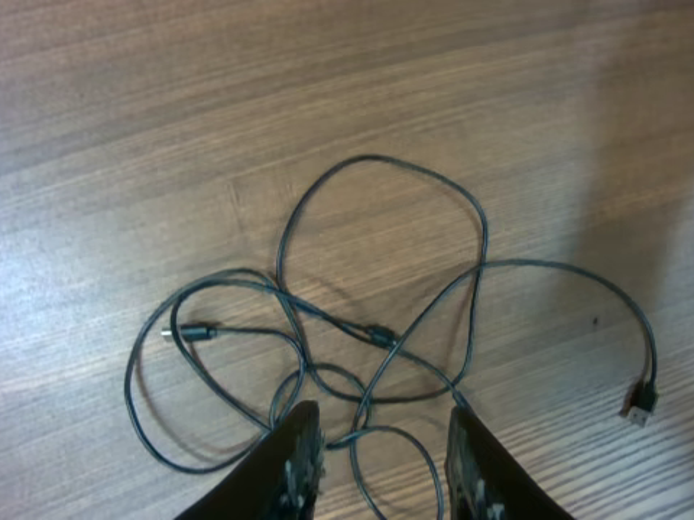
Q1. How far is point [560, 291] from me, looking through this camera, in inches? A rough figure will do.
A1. 13 in

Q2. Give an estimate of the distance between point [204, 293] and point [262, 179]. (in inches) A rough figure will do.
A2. 3 in

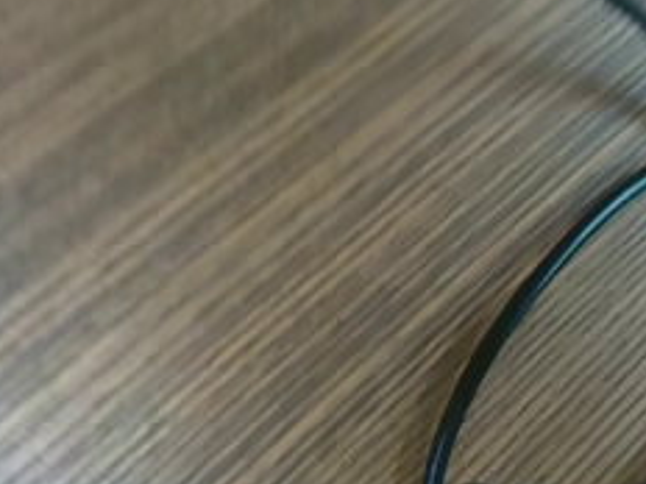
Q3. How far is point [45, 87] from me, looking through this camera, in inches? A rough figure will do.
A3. 6 in

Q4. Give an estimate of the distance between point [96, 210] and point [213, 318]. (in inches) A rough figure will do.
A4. 1 in

